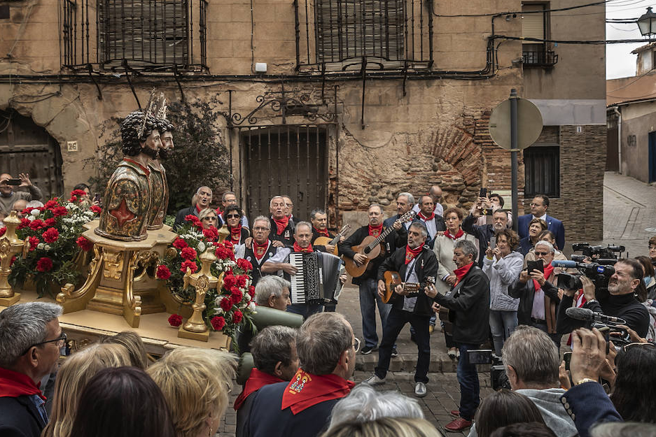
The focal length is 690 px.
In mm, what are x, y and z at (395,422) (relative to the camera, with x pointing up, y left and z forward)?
(-604, -200, 2073)

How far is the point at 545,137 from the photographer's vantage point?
19.1 metres

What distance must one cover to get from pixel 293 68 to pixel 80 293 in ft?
27.6

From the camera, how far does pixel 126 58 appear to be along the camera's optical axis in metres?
12.9

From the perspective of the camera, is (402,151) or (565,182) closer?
(402,151)

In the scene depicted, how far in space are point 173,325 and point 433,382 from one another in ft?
12.3

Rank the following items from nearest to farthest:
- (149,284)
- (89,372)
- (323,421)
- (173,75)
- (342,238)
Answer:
1. (89,372)
2. (323,421)
3. (149,284)
4. (342,238)
5. (173,75)

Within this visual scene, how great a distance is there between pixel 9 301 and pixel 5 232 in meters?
0.64

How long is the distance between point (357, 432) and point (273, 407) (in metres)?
1.45

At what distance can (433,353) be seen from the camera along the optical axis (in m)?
8.70

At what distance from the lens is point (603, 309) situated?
566 cm

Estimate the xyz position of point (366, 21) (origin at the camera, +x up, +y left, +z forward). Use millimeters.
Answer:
(3802, -740, 13253)

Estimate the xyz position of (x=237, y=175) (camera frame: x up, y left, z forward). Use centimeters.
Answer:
(83, 172, 1313)

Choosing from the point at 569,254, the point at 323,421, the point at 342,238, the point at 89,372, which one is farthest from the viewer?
the point at 569,254

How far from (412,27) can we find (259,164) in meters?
3.89

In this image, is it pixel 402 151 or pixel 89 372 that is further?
pixel 402 151

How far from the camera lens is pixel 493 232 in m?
9.02

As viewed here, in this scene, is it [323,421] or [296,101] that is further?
[296,101]

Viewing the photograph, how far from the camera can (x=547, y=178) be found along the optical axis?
754 inches

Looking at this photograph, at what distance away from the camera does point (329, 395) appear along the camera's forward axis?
11.1ft

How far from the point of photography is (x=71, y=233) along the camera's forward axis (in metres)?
5.66

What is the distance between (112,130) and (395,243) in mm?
6549
